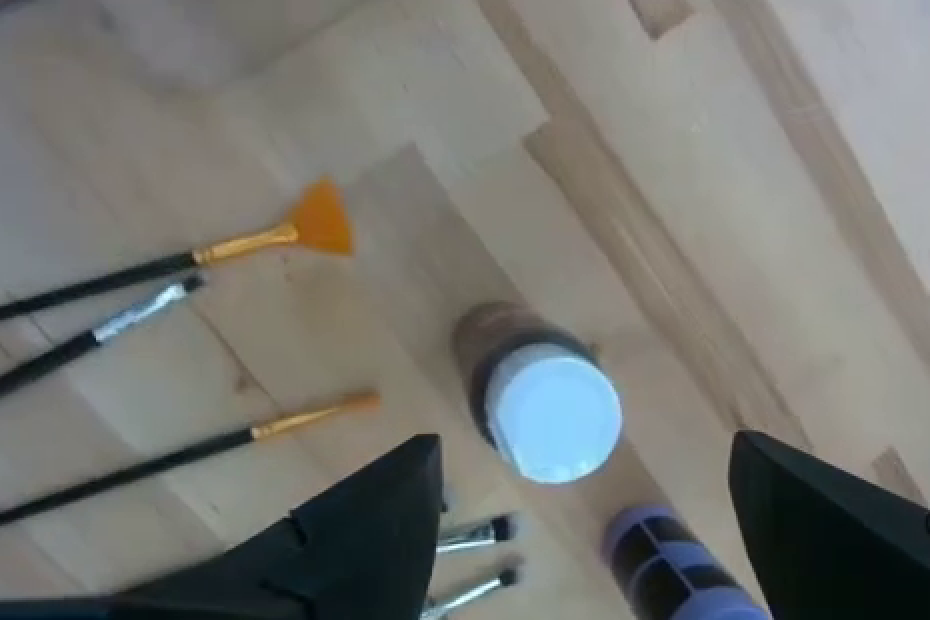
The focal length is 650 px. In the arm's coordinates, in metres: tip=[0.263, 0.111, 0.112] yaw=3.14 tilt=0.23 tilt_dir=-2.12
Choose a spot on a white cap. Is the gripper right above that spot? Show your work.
White cap: pixel (543, 409)
Spot straight below the gripper: (577, 426)
Gap right in the picture ≈ -0.007 m
Gap up in the picture ≈ 0.004 m
Picture right, in the arm's axes = (cos(yaw), sin(yaw)) = (cos(3.14), sin(3.14)) = (-1.000, 0.002)
Picture up, in the arm's axes = (-sin(yaw), cos(yaw)) = (-0.002, -1.000)
Move = gap right * picture right + gap up * picture up = -0.007 * (-1.000, 0.002) + 0.004 * (-0.002, -1.000) = (0.007, -0.004) m
Goal = tip + move = (0.263, 0.111) + (0.007, -0.004) = (0.270, 0.107) m
Distance to move = sqrt(0.007^2 + (-0.004)^2) = 0.008 m
Lined up (within 0.02 m)? 0.008 < 0.02, so yes
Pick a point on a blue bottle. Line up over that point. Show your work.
Blue bottle: pixel (693, 597)
Spot straight below the gripper: (577, 426)
Gap right in the picture ≈ 0.042 m
Gap up in the picture ≈ -0.064 m
Picture right, in the arm's axes = (cos(yaw), sin(yaw)) = (cos(3.14), sin(3.14)) = (-1.000, 0.002)
Picture up, in the arm's axes = (-sin(yaw), cos(yaw)) = (-0.002, -1.000)
Move = gap right * picture right + gap up * picture up = 0.042 * (-1.000, 0.002) + (-0.064) * (-0.002, -1.000) = (-0.042, 0.064) m
Goal = tip + move = (0.263, 0.111) + (-0.042, 0.064) = (0.221, 0.175) m
Distance to move = sqrt((-0.042)^2 + 0.064^2) = 0.077 m
Lined up before the move (within 0.02 m)? 0.077 >= 0.02, so no
